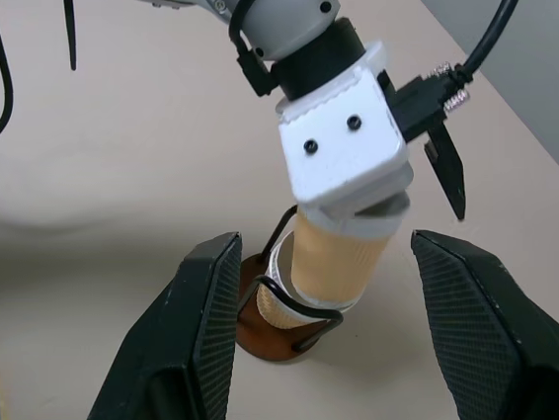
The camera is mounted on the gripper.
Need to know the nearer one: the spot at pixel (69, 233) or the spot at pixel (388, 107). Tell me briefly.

Closer: the spot at pixel (388, 107)

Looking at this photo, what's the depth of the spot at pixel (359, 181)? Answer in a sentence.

The depth is 15 centimetres.

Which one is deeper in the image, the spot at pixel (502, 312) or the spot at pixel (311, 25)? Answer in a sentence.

The spot at pixel (311, 25) lies farther out.

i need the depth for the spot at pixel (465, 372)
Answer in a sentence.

It's 7 centimetres away.

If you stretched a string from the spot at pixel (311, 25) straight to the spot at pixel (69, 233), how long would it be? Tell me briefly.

Roughly 30 centimetres in a straight line.

